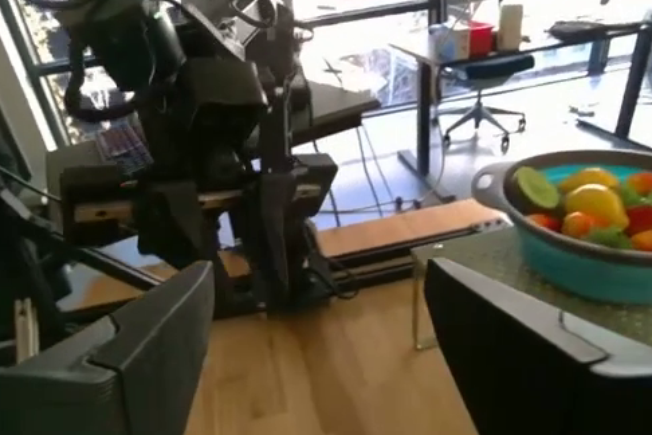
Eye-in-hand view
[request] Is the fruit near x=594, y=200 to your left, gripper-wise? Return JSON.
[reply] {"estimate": false}
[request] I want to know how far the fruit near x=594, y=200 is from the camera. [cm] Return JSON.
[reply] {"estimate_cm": 39.4}
